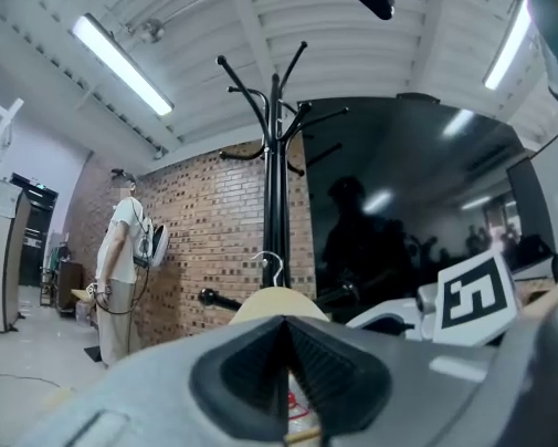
distance from camera to the surface at (155, 169) - 1.781m
nearer of the surface at (162, 127) and the metal hook at (266, 264) - the metal hook at (266, 264)
the metal hook at (266, 264) → the surface at (187, 330) length - 1.360m
the surface at (232, 146) depth beyond the surface at (249, 271) - 0.410m
the surface at (187, 330) distance to camera - 1.093m
